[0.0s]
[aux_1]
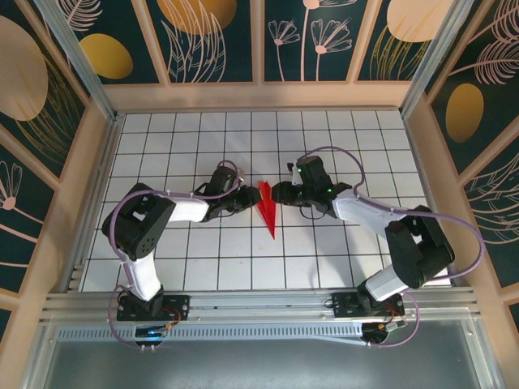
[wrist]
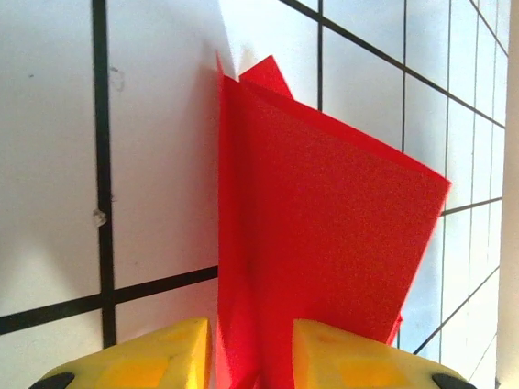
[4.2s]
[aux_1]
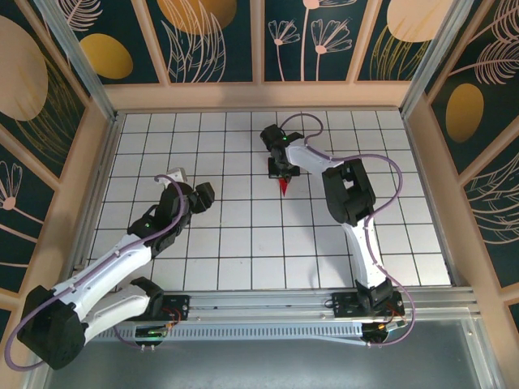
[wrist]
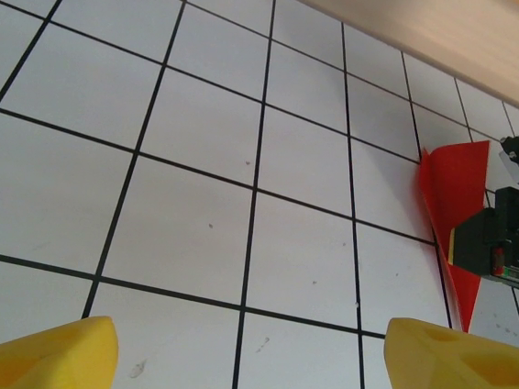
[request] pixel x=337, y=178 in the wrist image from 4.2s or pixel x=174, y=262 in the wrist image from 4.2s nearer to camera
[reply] Pixel x=174, y=262 in the wrist image from 4.2s
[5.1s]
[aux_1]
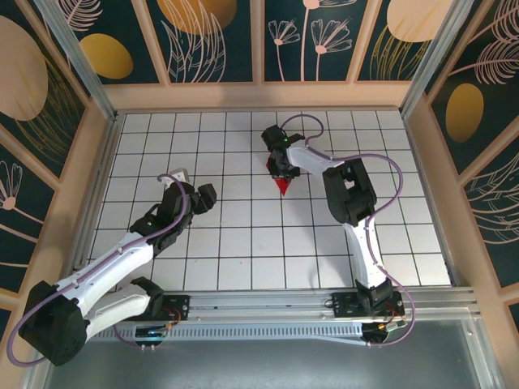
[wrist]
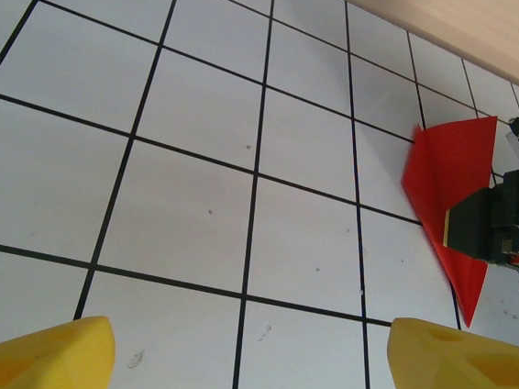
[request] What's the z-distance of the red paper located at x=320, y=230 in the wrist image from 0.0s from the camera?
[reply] 8.8 centimetres
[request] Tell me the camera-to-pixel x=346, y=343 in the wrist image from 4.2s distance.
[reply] 27.5 centimetres
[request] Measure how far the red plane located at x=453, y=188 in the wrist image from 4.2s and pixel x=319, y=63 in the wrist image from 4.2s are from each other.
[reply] 20.2 centimetres
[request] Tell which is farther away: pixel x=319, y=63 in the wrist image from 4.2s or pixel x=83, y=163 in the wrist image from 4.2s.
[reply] Pixel x=319, y=63 in the wrist image from 4.2s
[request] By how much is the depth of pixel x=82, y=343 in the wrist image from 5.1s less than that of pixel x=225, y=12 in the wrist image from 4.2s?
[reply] 32.5 centimetres
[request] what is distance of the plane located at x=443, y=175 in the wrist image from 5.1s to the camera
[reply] 37.6 centimetres
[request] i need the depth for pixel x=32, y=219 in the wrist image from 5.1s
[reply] 21.2 centimetres
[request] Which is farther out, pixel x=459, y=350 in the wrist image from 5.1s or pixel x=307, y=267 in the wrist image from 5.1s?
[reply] Pixel x=307, y=267 in the wrist image from 5.1s
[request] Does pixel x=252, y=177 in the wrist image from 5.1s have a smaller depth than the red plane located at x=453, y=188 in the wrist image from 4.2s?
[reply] Yes
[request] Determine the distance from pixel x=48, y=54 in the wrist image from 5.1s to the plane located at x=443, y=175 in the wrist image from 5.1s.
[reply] 37.2 centimetres
